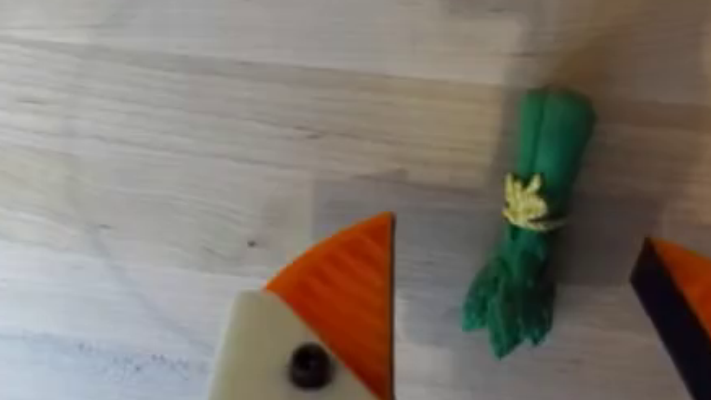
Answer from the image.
How far does the surface at (430, 88) lie from the point of view of this shot? Give it in mm. Tell me briefly.
The surface at (430, 88) is at a depth of 221 mm.
Give the 3D distance separating the surface at (256, 187) and the surface at (126, 277). Give it in mm. Answer in a sentence.
From the surface at (256, 187) to the surface at (126, 277) it is 79 mm.
What's the depth to the surface at (126, 277)? Give it in mm. Answer in a sentence.
Along the camera's viewing axis, the surface at (126, 277) is 269 mm out.
Estimate the true distance between the surface at (277, 192) and the surface at (209, 0). Give it in mm. Answer in a sentence.
The actual distance between the surface at (277, 192) and the surface at (209, 0) is close to 77 mm.
how far away is the surface at (139, 202) from the camera in this shot
Give it in mm. Answer in a sentence.
In this image, the depth of the surface at (139, 202) is roughly 257 mm.
